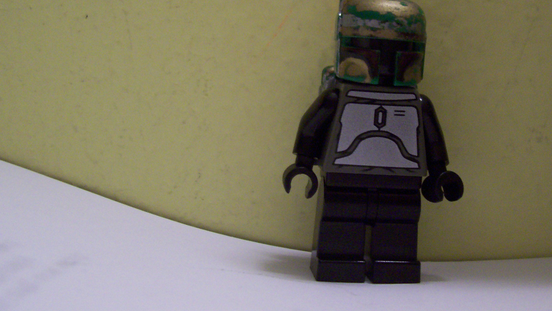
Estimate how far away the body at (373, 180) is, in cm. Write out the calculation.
Edges: (373, 85), (373, 282)
Actual size ≈ 3.0 cm
Size in pixels = 282 - 85 = 197 px
Focal length ≈ 760 px
Depth = focal length × actual size / size in pixels = 760 × 3.0 / 197 = 11.6 cm
